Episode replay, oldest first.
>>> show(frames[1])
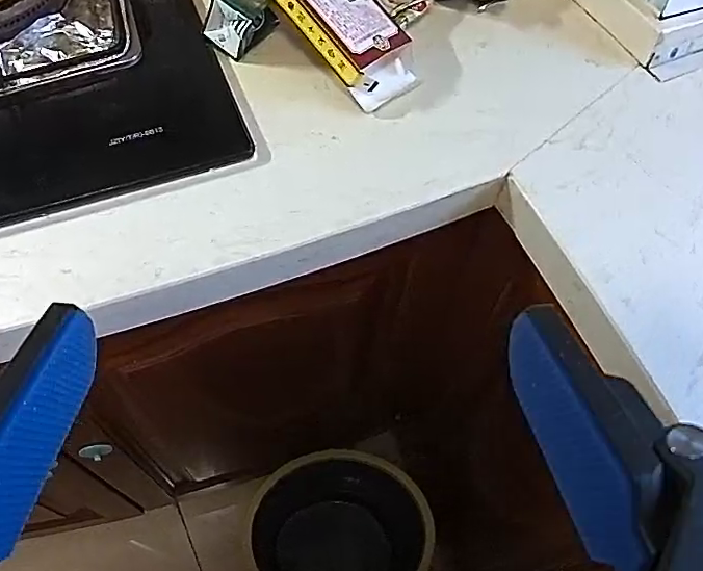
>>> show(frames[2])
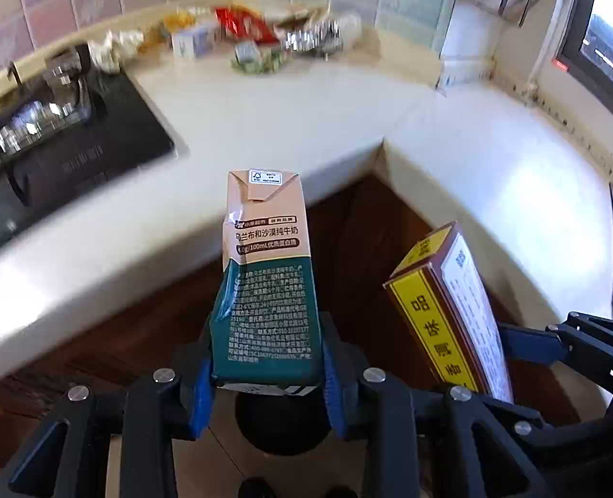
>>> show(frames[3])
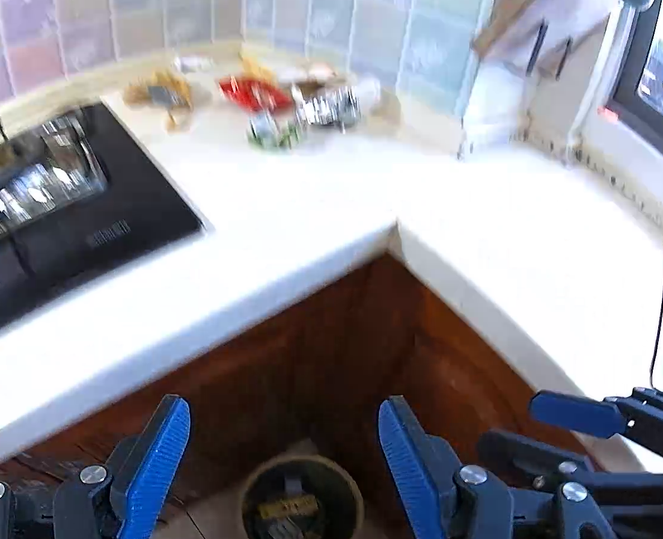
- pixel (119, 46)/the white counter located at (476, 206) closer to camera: the white counter located at (476, 206)
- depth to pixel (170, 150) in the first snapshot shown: 463 mm
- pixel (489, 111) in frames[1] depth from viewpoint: 499 mm
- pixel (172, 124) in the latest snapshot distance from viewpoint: 460 mm
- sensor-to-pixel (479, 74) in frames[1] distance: 521 mm
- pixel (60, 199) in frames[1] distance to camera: 435 mm
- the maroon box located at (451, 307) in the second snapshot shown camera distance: 95 mm
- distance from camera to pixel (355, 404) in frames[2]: 71 mm
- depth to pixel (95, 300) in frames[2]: 162 mm
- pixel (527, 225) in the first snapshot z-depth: 469 mm
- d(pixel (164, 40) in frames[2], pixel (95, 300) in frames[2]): 472 mm
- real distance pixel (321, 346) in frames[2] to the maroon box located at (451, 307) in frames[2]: 49 mm
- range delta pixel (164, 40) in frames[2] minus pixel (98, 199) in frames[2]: 189 mm
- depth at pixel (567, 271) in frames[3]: 357 mm
